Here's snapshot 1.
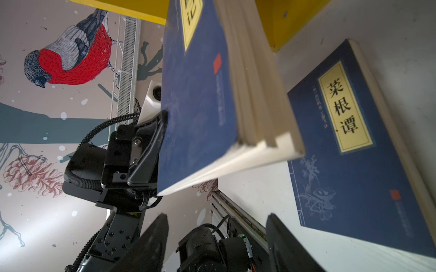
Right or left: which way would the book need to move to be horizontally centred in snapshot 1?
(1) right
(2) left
(2)
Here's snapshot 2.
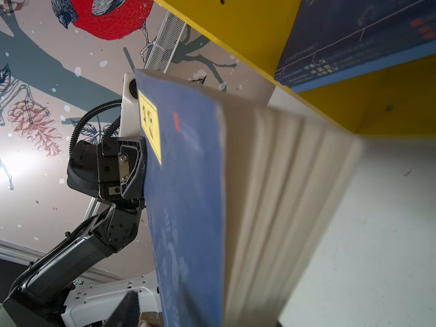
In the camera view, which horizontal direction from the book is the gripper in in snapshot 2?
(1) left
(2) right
(1)
